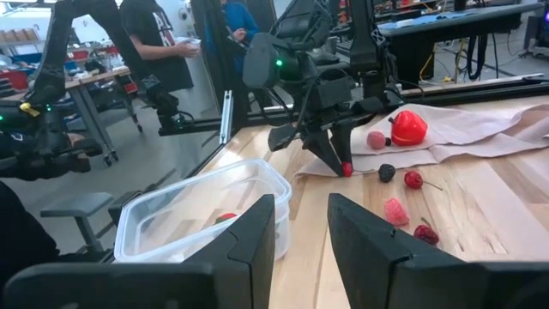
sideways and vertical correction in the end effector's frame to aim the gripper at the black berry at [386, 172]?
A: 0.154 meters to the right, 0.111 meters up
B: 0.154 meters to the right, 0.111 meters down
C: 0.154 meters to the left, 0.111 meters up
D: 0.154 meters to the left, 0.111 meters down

B

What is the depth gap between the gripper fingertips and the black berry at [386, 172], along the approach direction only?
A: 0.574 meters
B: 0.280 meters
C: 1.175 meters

B

